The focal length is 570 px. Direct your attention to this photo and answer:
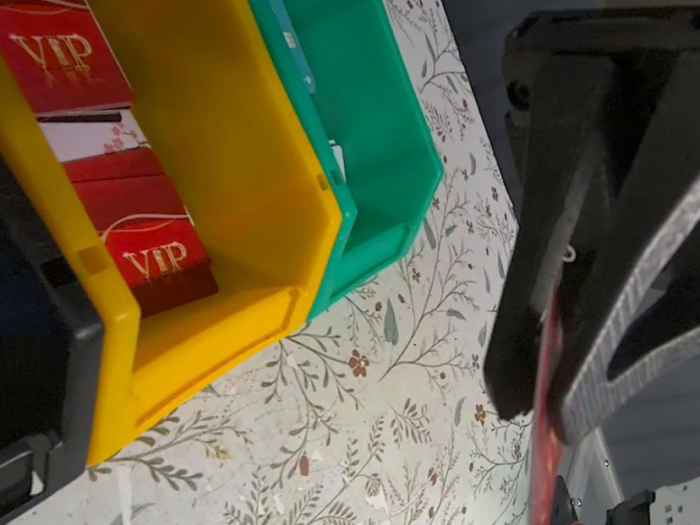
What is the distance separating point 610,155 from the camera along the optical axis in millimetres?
123

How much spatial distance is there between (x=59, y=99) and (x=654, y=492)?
1.549 feet

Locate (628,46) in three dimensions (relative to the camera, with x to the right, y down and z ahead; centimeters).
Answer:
(6.0, -4.4, 11.9)

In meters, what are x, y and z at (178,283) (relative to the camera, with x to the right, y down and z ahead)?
(-0.071, 0.011, 0.289)

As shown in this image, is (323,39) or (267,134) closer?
(267,134)

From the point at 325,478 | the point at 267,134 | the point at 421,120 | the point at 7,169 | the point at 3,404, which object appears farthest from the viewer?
the point at 421,120

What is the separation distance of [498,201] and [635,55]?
21.16 inches

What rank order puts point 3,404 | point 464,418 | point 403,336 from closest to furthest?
point 3,404 → point 403,336 → point 464,418

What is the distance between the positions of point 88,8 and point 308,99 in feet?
0.288

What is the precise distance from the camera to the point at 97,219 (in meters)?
0.270

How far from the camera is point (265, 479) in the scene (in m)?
0.305

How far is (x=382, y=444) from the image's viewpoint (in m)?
0.380

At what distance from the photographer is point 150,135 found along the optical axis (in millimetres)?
302

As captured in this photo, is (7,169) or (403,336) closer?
(7,169)

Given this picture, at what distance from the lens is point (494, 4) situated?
663 millimetres

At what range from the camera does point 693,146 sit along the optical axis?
0.093m

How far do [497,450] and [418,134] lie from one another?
0.281 metres

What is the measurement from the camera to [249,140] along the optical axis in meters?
0.280

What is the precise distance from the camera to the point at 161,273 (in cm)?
28.3

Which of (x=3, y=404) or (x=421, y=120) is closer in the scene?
(x=3, y=404)

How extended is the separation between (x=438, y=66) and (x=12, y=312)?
493 mm

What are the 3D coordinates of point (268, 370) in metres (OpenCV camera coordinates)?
(-0.040, 0.056, 0.328)

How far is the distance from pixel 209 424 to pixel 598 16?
9.35 inches
